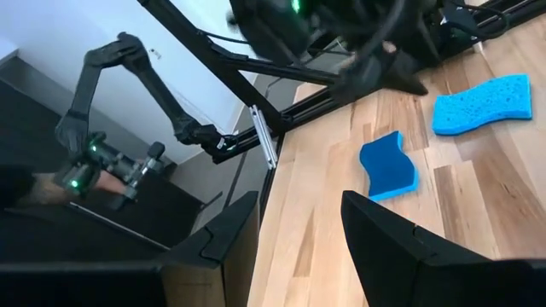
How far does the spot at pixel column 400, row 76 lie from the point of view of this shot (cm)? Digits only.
29.6

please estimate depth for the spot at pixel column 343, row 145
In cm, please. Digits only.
52.0

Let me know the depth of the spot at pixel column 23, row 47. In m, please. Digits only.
2.826

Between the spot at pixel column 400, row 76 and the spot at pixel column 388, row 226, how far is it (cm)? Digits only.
26.5

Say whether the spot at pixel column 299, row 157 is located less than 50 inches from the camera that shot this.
Yes

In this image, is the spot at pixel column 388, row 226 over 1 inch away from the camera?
Yes

